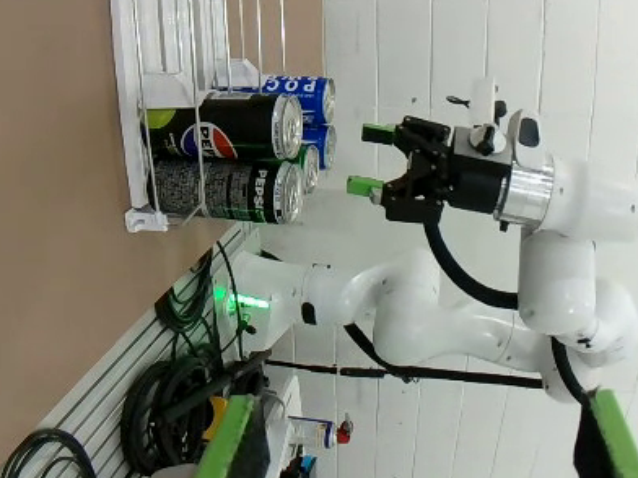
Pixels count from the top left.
Question: If you measured the can seen at (241, 124) with a tape, what would you get along its longest side?
Answer: 134 millimeters

Question: How far should the jaws open to grab the can seen at (241, 124)?
Answer: 55 millimeters

Question: Can you tell how far the can seen at (241, 124) is from the camera?
Answer: 473 millimeters

